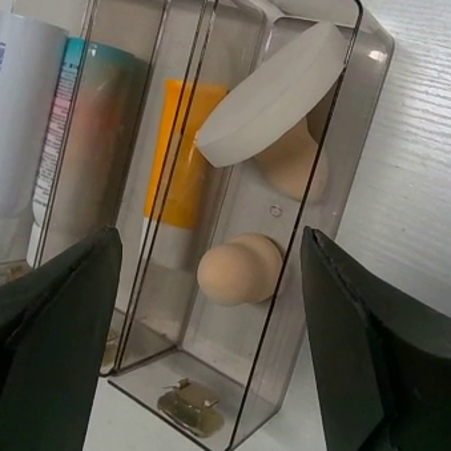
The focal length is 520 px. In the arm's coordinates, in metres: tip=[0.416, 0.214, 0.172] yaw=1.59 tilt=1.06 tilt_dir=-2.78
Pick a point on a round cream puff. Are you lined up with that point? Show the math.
Round cream puff: at (270, 96)
Where the gripper would land, going straight down: (366, 234)
Error right in the image ≈ -0.015 m
Error up in the image ≈ 0.058 m
Image right, in the arm's axes = (cos(yaw), sin(yaw)) = (cos(1.59), sin(1.59)) = (-0.019, 1.000)
Image up, in the arm's axes = (-sin(yaw), cos(yaw)) = (-1.000, -0.019)
Move = error right * image right + error up * image up = -0.015 * (-0.019, 1.000) + 0.058 * (-1.000, -0.019) = (-0.058, -0.016) m
New position = tip + move = (0.416, 0.214) + (-0.058, -0.016) = (0.358, 0.198) m
Distance to move = sqrt((-0.058)^2 + (-0.016)^2) = 0.060 m
Lined up (within 0.02 m)? 0.060 >= 0.02, so no
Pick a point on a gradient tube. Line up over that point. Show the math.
Gradient tube: at (73, 136)
Where the gripper would land, going straight down: (366, 234)
Error right in the image ≈ -0.160 m
Error up in the image ≈ 0.057 m
Image right, in the arm's axes = (cos(yaw), sin(yaw)) = (cos(1.59), sin(1.59)) = (-0.019, 1.000)
Image up, in the arm's axes = (-sin(yaw), cos(yaw)) = (-1.000, -0.019)
Move = error right * image right + error up * image up = -0.160 * (-0.019, 1.000) + 0.057 * (-1.000, -0.019) = (-0.054, -0.161) m
New position = tip + move = (0.416, 0.214) + (-0.054, -0.161) = (0.362, 0.053) m
Distance to move = sqrt((-0.054)^2 + (-0.161)^2) = 0.170 m
Lined up before the move (within 0.02 m)? 0.170 >= 0.02, so no
